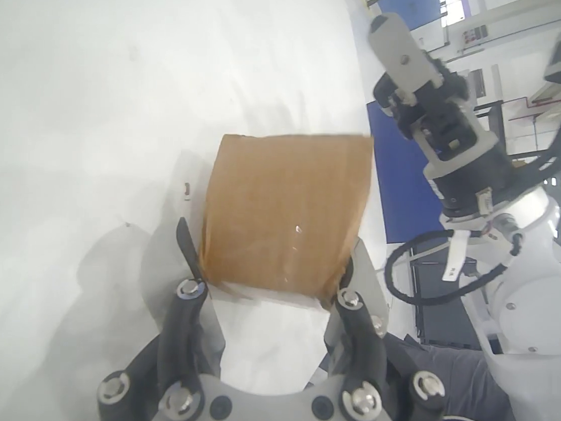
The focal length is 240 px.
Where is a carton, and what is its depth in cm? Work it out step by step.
Position in the image: (286, 212)
Opposite edges: (274, 291), (296, 135)
Size in the image = √((296 − 274)² + (291 − 135)²) = 158 px
Actual size ≈ 7.7 cm
Depth = focal length × actual size ÷ size in the image = 240 × 7.7 ÷ 158 = 11.7 cm
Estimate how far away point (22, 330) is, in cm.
8.6
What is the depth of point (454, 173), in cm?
17.7
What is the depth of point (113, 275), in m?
0.115
